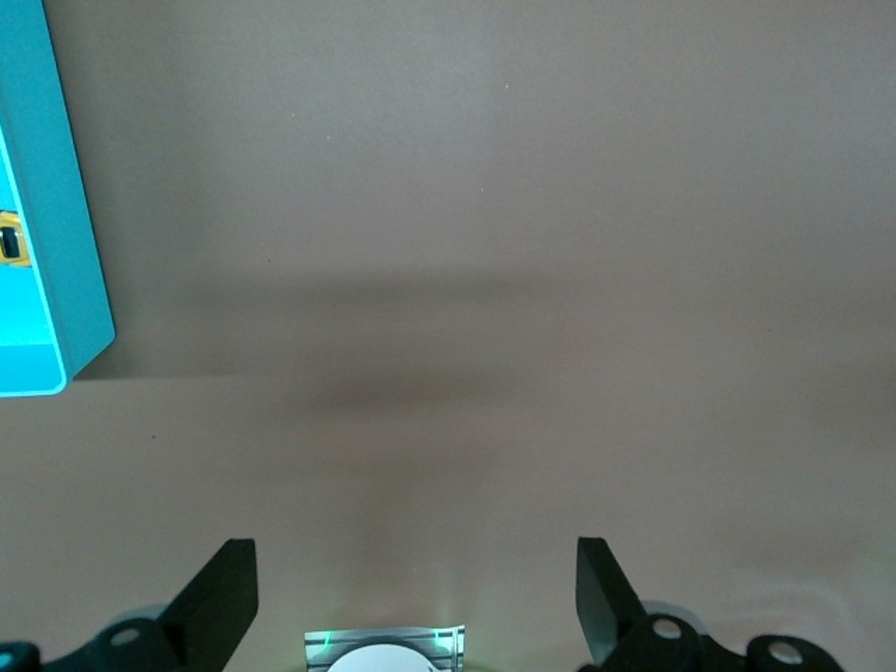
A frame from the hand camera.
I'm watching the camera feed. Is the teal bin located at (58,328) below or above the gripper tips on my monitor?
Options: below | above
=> above
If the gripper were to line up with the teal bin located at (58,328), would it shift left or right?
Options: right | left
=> left
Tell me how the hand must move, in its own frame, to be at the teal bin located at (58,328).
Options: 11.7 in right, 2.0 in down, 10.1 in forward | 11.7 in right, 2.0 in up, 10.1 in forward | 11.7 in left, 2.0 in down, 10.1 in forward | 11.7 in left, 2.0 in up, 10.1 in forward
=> 11.7 in left, 2.0 in up, 10.1 in forward
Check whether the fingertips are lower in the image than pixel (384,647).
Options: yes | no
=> no
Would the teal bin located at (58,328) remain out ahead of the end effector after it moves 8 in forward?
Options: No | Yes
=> Yes
